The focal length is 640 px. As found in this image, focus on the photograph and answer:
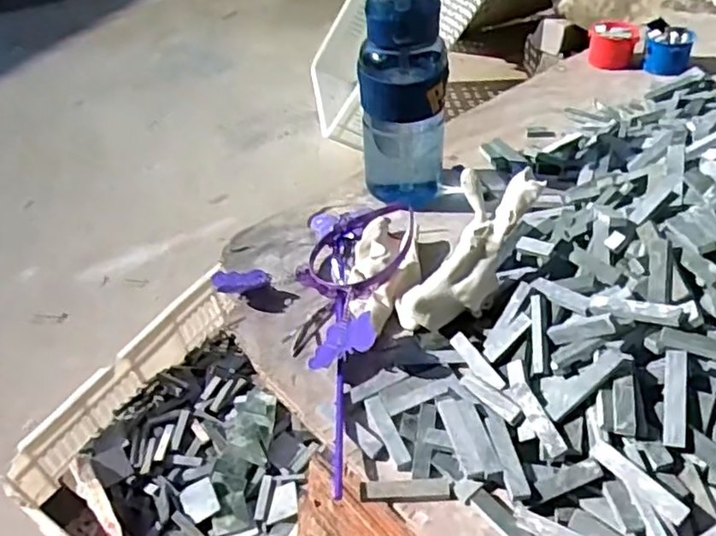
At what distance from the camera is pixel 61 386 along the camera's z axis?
972 millimetres

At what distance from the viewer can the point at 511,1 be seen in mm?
1568

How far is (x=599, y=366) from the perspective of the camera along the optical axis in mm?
444

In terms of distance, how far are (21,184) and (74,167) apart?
0.376ft

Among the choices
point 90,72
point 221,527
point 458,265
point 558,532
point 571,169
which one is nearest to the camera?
point 558,532

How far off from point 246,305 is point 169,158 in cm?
79.1

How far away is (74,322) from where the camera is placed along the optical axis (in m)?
1.007

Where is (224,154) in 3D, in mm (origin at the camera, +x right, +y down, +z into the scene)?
(-278, -237, 1333)

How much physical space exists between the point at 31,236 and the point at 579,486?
940mm

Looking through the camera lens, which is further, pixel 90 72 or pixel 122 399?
pixel 90 72

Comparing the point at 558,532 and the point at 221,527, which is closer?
the point at 558,532

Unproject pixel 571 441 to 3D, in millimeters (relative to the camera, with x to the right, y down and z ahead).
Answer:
(143, 117, 431)

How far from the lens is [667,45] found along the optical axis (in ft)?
2.670

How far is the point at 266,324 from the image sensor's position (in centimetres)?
55.7

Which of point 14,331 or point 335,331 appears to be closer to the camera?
point 335,331

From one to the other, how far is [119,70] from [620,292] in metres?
1.139

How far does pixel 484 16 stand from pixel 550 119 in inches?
36.81

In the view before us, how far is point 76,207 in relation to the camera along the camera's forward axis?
1.160m

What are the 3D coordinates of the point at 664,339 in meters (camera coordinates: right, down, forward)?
(0.209, 0.049, 0.438)

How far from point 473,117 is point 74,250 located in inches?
28.11

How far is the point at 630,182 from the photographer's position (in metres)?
0.536

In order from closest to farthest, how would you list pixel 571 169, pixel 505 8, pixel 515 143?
pixel 571 169 → pixel 515 143 → pixel 505 8

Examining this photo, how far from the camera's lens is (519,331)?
49.9cm
